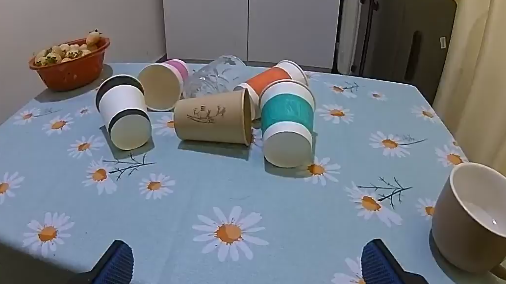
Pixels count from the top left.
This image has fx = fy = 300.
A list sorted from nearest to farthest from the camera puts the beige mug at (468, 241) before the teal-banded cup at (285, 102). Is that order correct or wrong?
correct

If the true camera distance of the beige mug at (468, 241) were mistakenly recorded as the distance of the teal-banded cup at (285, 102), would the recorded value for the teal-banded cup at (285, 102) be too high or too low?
too low

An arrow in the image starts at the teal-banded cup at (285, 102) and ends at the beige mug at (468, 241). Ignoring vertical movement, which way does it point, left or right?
right

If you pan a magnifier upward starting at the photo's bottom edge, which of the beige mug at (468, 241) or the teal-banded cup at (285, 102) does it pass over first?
the beige mug

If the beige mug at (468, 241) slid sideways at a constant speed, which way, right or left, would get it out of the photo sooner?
right

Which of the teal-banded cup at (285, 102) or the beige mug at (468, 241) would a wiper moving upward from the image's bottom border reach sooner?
the beige mug

